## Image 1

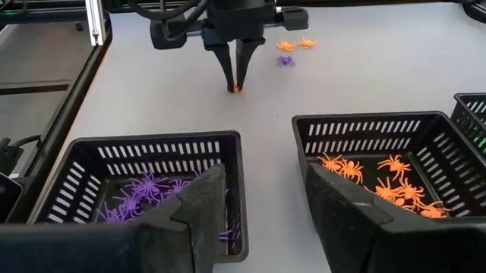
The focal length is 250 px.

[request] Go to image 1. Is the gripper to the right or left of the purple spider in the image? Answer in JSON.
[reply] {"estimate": "right"}
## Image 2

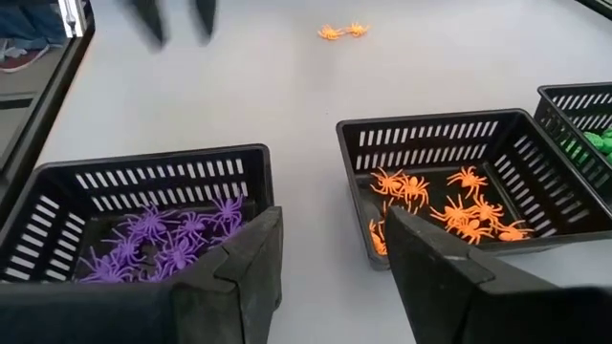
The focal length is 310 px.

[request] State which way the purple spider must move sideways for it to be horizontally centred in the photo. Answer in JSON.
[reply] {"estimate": "right"}
